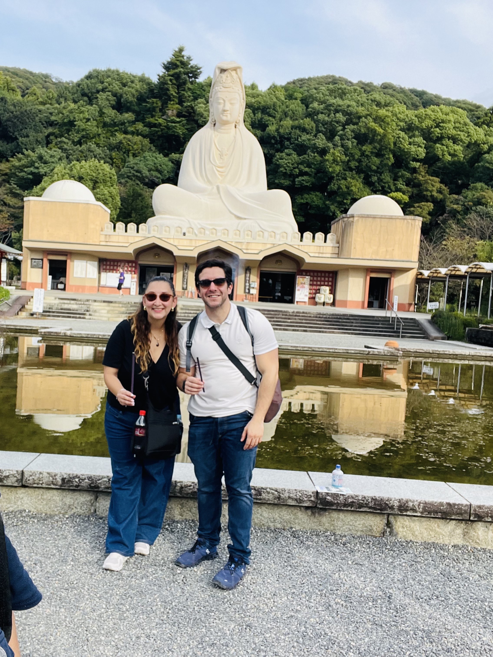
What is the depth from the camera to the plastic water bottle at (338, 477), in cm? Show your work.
Edges: (338, 464), (336, 490)
Real span across the line of sight ≈ 16.6 cm
Span in pixels = √((338 - 336)² + (490 - 464)²) = 26 px
Focal length ≈ 530 px
Distance from the camera = focal length · real span / span in pixels = 530 · 16.6 / 26 = 338.4 cm
